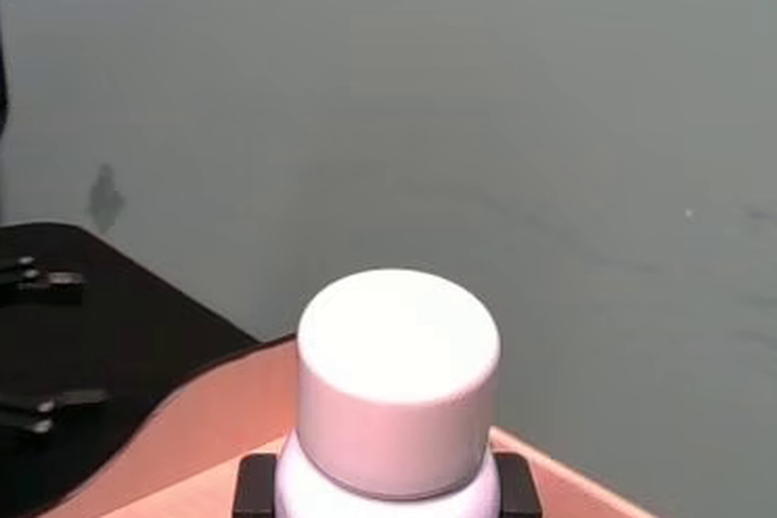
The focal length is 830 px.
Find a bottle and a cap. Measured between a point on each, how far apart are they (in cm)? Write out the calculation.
Bottle: pixel (384, 475), depth ≈ 12.8 cm
Cap: pixel (398, 344), depth ≈ 13.2 cm
Difference across the image ≈ 2.0 cm
Depth difference = 13.2 − 12.8 = 0.4 cm
Straight-line distance = √(difference across the image² + depth difference²) = √(2.0² + 0.4²) = 2.0 cm
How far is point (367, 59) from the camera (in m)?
0.564
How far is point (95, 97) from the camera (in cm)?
83.2
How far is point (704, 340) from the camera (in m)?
0.430
